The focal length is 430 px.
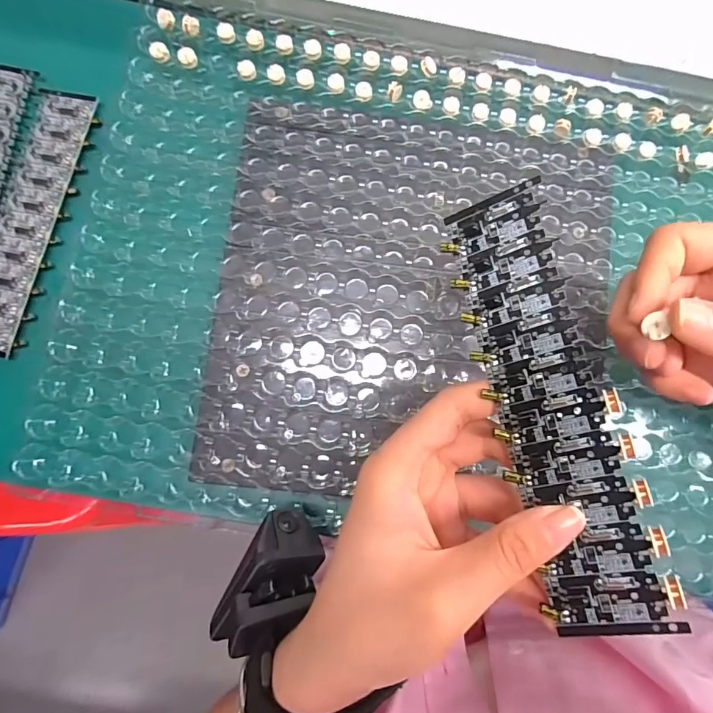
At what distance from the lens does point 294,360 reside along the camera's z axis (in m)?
0.25

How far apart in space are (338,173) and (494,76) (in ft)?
0.39

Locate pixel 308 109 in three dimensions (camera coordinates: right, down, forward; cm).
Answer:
(-2.7, -15.0, 26.4)

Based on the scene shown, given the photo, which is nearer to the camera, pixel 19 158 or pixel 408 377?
pixel 408 377

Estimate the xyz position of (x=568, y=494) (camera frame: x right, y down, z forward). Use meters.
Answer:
(0.077, 0.050, 0.148)

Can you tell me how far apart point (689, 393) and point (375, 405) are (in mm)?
150

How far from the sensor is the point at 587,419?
14.6 centimetres

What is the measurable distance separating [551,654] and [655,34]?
1.214 feet

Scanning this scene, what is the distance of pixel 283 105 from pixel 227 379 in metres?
0.17

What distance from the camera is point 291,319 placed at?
0.25 meters

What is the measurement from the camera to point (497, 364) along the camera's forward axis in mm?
165

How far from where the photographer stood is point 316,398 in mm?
246

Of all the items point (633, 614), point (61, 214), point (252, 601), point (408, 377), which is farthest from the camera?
point (61, 214)

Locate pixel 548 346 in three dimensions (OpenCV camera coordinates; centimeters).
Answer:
(7.3, -0.4, 15.5)

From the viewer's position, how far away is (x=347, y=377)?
0.25 m

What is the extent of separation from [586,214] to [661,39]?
125 mm

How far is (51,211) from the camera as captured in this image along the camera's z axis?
27.8 centimetres

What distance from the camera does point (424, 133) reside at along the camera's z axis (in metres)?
0.26

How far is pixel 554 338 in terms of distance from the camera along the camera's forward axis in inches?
6.06

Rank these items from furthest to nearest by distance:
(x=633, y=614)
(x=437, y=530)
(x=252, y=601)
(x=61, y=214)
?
1. (x=61, y=214)
2. (x=252, y=601)
3. (x=437, y=530)
4. (x=633, y=614)

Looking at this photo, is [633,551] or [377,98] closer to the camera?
[633,551]

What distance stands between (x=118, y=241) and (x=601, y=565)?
28.6cm
